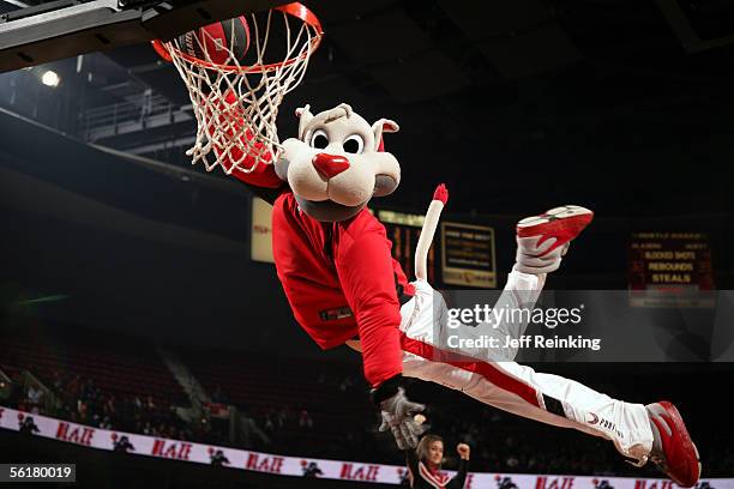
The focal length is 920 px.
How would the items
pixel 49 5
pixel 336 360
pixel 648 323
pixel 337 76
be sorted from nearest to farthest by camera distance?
pixel 49 5 < pixel 337 76 < pixel 648 323 < pixel 336 360

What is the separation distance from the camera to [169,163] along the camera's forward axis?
42.6 feet

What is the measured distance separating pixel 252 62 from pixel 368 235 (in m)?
5.14

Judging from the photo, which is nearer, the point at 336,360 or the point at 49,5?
the point at 49,5

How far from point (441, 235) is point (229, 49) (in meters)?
7.92

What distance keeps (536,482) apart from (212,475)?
3831 millimetres

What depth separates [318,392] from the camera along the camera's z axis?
14.2 metres

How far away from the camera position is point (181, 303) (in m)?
14.1

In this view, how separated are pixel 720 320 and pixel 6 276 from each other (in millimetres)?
9461

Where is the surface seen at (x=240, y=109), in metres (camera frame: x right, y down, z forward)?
(-0.56, -0.59, 4.04)

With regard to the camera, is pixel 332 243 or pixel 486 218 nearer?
pixel 332 243

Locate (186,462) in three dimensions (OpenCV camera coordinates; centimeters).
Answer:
(-212, 255, 1077)

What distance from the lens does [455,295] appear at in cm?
967

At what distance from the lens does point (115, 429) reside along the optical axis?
1109 cm

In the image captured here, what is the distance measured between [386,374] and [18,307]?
10.3 metres

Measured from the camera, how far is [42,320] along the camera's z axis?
1288cm

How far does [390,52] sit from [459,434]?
6.28 m

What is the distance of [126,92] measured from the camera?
12203mm

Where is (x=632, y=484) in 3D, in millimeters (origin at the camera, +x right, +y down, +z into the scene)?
(3146, 2848, 10883)

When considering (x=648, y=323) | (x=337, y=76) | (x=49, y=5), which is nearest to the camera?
(x=49, y=5)

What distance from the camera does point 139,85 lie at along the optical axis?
1206 cm

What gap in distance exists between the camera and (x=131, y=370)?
43.8ft

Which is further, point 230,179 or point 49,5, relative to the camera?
point 230,179
